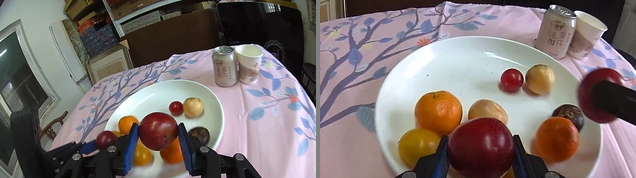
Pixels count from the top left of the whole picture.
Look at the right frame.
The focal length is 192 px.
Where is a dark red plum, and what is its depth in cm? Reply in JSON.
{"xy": [481, 149], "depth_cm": 9.4}
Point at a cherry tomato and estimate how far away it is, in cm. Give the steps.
Pixel: (511, 81)
Edges: (511, 68), (511, 93)
Size in pixels = 93 - 68 = 25 px
Real size ~ 3.2 cm
Distance from the camera = focal length * real size / size in pixels = 192 * 3.2 / 25 = 24.6 cm
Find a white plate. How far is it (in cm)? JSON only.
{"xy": [470, 57], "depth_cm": 28.5}
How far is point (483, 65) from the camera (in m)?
0.283
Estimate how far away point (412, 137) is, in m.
0.145
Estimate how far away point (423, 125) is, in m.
0.167
